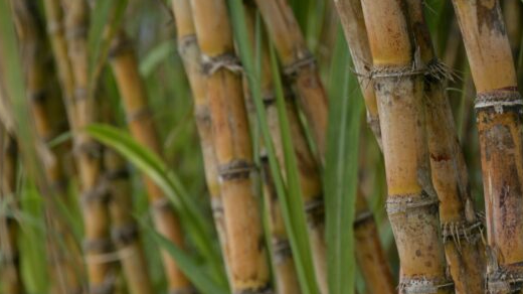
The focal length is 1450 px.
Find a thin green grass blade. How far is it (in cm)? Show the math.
Position in the image: (163, 183)
Opposite edges: (103, 124), (221, 271)
Size in pixels = √((221 − 103)² + (271 − 124)²) = 189 px
Real size ≈ 21.0 cm
Distance from the camera = focal length × real size ÷ size in pixels = 1450 × 21.0 ÷ 189 = 161.1 cm
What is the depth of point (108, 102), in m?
2.029
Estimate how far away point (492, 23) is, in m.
1.172
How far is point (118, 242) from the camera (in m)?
1.984
